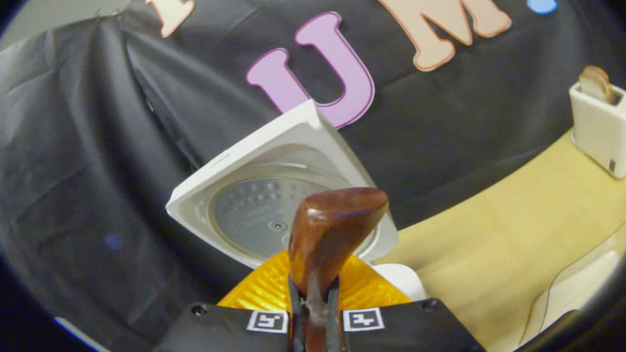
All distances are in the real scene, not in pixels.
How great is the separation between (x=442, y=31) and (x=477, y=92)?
0.632ft

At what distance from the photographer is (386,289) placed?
90 mm

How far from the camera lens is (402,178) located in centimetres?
58.5

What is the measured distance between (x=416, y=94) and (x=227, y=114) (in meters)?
0.461

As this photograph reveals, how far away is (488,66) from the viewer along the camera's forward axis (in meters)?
0.376

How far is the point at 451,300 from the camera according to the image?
0.938ft

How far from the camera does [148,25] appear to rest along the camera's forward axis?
1.220 ft

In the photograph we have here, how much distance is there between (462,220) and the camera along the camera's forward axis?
431 mm

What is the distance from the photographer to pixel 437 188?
0.585 meters

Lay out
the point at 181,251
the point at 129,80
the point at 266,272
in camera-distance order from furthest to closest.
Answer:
the point at 181,251 → the point at 129,80 → the point at 266,272

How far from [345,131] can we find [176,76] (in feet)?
1.502

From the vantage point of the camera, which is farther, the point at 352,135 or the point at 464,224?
the point at 352,135

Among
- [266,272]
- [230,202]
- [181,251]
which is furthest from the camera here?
[181,251]

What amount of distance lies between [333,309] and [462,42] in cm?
61.7

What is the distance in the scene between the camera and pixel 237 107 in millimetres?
503

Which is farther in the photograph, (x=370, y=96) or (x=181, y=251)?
(x=181, y=251)

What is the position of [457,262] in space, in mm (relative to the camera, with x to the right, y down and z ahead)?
(280, 202, 351)

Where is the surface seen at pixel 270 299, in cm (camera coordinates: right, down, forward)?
(-1.8, 6.1, 8.4)

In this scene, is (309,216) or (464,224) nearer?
(309,216)

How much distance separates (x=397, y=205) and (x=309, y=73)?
0.466 meters

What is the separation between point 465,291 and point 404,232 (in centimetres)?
25.6

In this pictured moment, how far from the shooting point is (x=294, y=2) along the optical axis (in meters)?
0.396

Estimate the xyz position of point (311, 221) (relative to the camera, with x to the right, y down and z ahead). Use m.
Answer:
(0.000, 0.018, 0.079)
